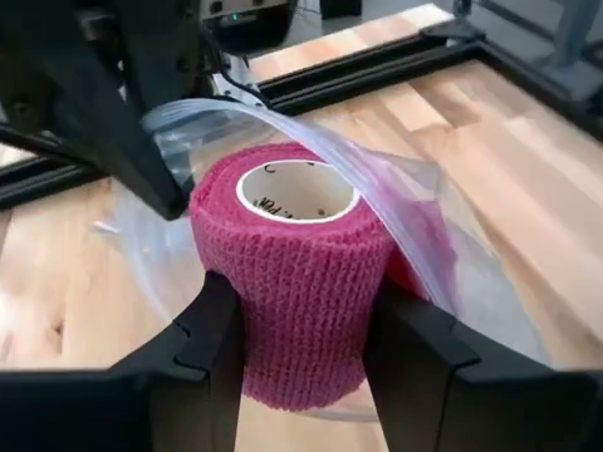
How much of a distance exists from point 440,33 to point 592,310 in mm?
400

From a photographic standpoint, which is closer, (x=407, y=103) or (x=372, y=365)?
(x=372, y=365)

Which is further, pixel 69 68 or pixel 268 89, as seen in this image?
pixel 268 89

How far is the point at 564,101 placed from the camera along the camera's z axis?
442 mm

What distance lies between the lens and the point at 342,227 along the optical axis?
83mm

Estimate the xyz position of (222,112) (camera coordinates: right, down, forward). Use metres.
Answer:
(-0.023, -0.033, 0.115)

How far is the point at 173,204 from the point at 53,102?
0.066 meters

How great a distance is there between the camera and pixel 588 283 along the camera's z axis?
32.5cm

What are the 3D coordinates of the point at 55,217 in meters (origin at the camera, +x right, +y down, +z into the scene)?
(-0.294, -0.010, 0.459)

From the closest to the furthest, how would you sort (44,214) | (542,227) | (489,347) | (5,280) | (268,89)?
(489,347), (542,227), (5,280), (44,214), (268,89)

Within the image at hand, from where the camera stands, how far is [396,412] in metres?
0.083

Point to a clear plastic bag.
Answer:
(413, 239)

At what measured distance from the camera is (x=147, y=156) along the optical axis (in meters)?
0.113

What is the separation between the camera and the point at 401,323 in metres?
0.079

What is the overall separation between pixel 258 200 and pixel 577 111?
1.465 ft

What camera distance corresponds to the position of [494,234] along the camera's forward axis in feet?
1.194

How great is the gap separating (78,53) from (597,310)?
1.163 ft

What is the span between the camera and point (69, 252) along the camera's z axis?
1.369 feet
